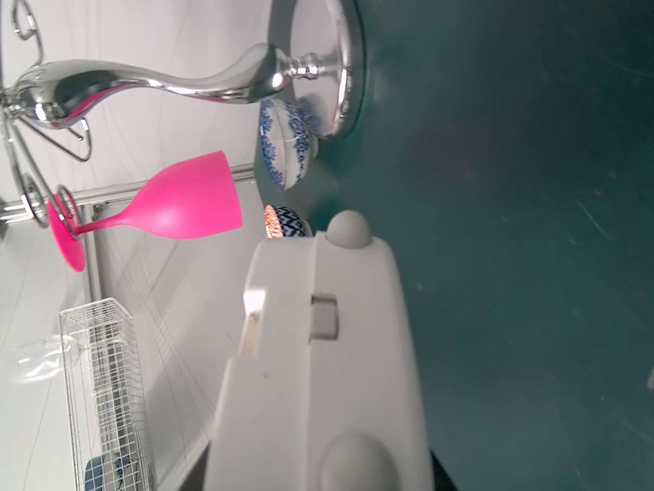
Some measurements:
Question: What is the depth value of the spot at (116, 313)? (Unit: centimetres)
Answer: 71.8 centimetres

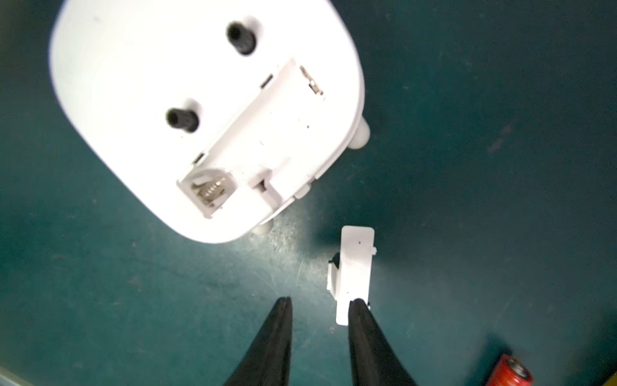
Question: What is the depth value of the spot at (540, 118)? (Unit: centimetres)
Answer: 10.1 centimetres

